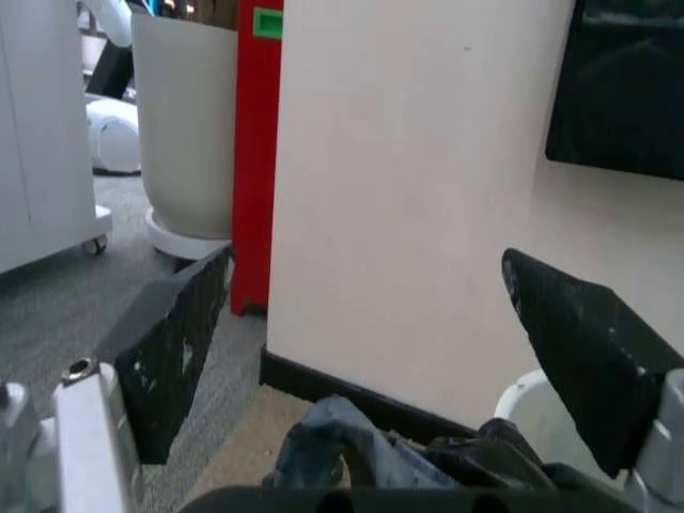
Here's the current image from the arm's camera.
> How far is the spot at 223,60 from where the picture was taken? [centimeters] Just the number.
80.1
> I want to know how far the spot at 223,60 is from the spot at 428,302. [centimeters] Just the number.
62.0
> Estimate the camera's range to the spot at 337,322. [centimeters] Just the number.
62.6
> Of the spot at 238,148 and the spot at 652,409, is the latter farther from the camera? Yes or no?
no
> hey which is further back, the spot at 428,302 or the spot at 509,44
spot at 428,302
